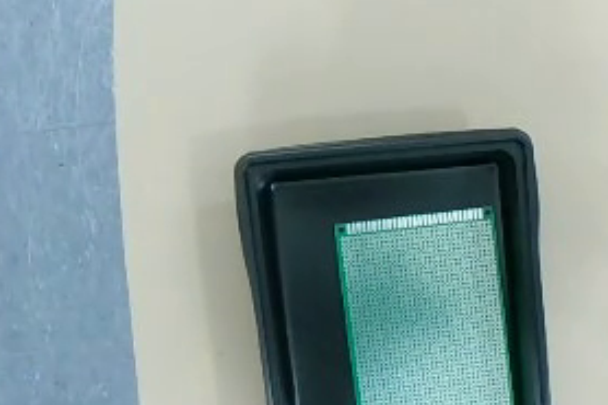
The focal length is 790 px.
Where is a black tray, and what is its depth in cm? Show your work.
Location: (300, 195)
Edge pixels: (262, 350), (540, 319)
Apparent size = sqrt((540 - 262)^2 + (350 - 319)^2) = 280 px
True size ≈ 13.2 cm
Distance = focal length * true size / apparent size = 790 * 13.2 / 280 = 37.2 cm
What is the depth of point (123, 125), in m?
0.38
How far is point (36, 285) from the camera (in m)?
1.24
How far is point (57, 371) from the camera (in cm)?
125.9
